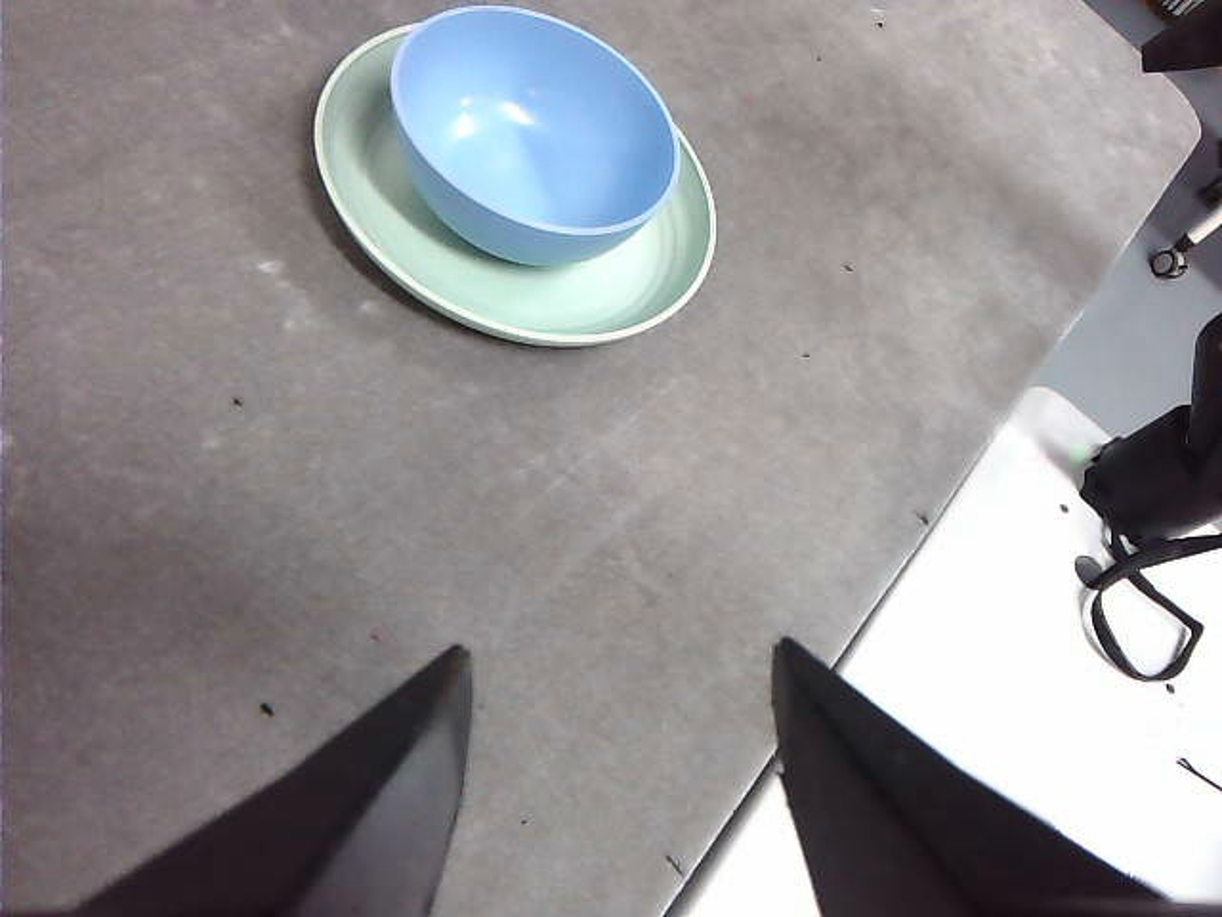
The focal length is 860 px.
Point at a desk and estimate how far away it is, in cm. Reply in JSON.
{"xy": [573, 497], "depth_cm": 38.2}
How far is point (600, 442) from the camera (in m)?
0.401
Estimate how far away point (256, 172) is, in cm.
39.8
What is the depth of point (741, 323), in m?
0.468
